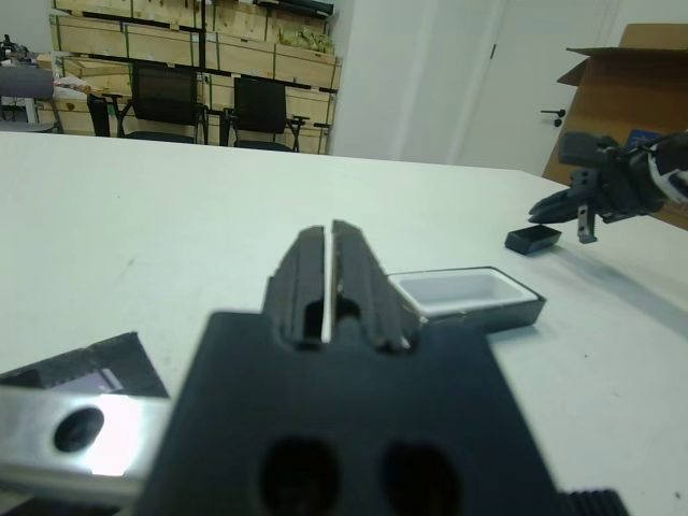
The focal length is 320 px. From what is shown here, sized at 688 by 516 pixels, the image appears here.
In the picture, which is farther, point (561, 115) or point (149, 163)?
point (561, 115)

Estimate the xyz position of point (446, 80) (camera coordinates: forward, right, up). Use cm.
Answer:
(235.1, 90.1, 133.3)

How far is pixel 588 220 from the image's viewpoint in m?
0.33

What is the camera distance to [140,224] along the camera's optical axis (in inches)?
11.27

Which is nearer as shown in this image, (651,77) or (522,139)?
(651,77)

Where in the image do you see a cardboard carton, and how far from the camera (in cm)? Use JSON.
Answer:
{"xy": [646, 75], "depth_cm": 136.4}

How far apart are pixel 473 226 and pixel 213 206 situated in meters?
0.31

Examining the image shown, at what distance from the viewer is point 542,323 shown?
8.90 inches

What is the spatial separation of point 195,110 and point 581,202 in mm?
2328

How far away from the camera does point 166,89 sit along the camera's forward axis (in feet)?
6.76

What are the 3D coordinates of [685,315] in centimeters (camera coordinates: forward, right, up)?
(26.2, 31.2, -4.9)

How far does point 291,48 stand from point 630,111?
6.334 feet

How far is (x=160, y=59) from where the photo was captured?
221.2 centimetres

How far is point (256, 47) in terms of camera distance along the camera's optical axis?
6.849ft

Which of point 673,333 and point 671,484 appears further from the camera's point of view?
point 673,333

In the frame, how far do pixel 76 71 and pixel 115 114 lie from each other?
54.2 cm

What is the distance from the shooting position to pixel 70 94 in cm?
197.3

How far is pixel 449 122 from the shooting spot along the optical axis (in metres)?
2.49
